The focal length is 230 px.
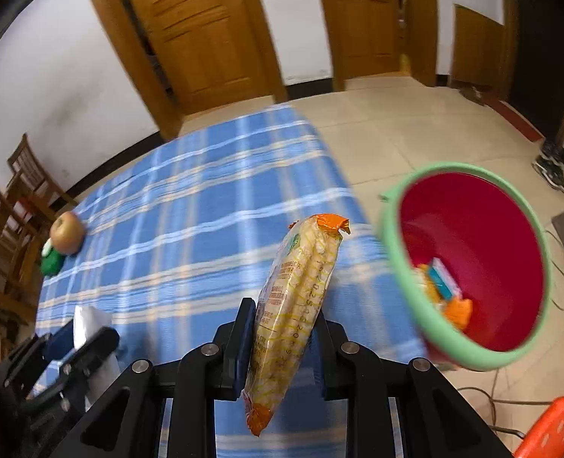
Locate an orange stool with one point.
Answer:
[549, 436]

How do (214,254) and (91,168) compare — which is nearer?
(214,254)

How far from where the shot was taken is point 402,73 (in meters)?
1.626

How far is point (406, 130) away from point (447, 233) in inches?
42.23

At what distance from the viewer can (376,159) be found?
1.006 metres

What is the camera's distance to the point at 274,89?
4.747ft

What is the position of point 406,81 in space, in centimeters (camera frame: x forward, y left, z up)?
(151.2, -106.5, 129.6)

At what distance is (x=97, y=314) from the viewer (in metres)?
0.117

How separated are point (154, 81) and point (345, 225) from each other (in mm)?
1893

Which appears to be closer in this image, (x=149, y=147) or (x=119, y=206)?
(x=119, y=206)

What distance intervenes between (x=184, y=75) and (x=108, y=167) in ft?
3.290

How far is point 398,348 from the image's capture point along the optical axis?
0.431 ft

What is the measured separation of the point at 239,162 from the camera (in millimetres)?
281

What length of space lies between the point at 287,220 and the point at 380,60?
2.178m

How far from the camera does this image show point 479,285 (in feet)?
0.931

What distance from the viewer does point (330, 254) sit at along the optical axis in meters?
0.096

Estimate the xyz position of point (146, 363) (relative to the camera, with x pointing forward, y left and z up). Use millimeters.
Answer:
(61, 47, -46)

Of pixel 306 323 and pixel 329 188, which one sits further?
pixel 329 188
